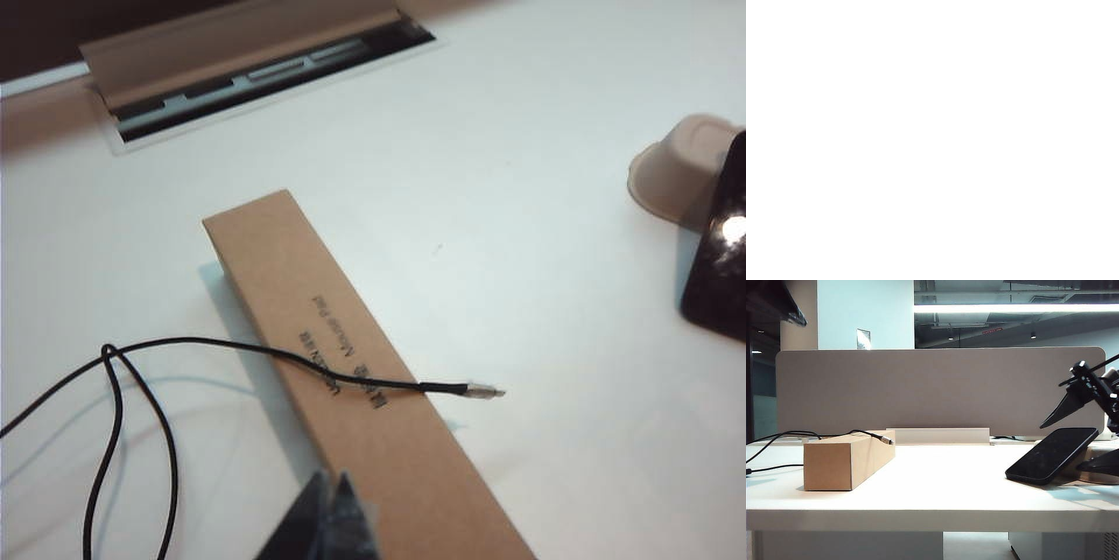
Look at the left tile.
Q: The beige pulp tray located at 682,175: how wide in m? Just the number.
A: 0.065
Q: Measure the beige pulp tray located at 682,175 for me, longest side. In m, please. Just the number.
A: 0.098
Q: Say the depth of the beige pulp tray located at 682,175. In m, please. Just the number.
A: 0.455
